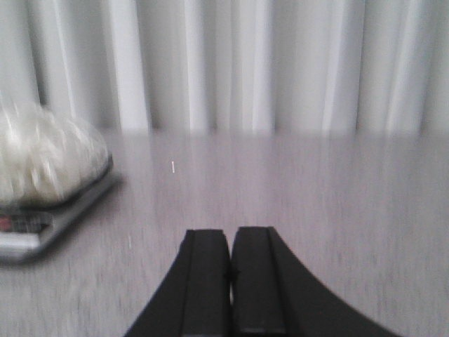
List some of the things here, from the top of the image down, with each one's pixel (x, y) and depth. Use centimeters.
- white curtain: [320, 67], 67.2 cm
- white plastic bag: [45, 157], 34.2 cm

